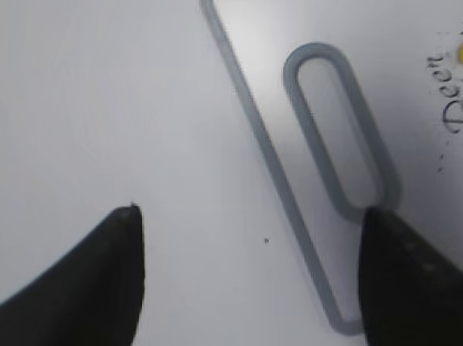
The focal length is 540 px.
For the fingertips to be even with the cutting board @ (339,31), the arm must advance 20.8 cm.
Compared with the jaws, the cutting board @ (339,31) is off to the right.
